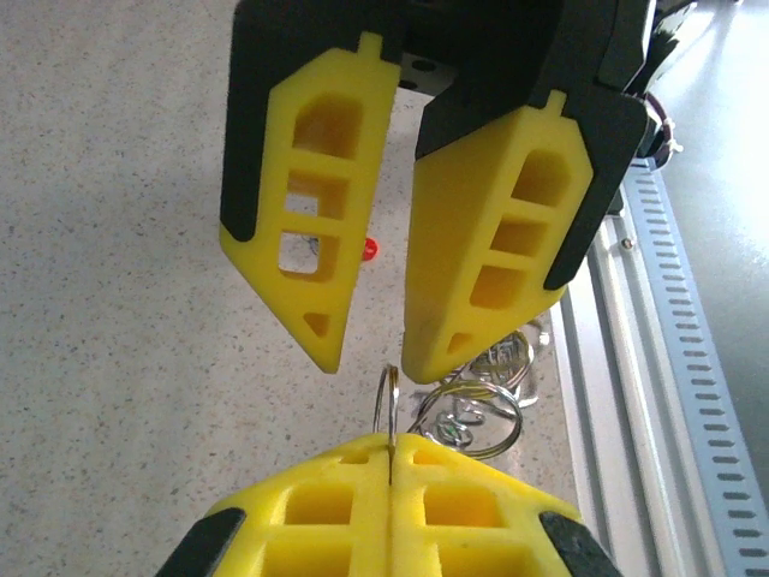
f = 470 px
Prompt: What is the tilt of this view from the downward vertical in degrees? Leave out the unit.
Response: 27

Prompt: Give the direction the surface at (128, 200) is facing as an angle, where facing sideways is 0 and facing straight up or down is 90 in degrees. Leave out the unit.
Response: 90

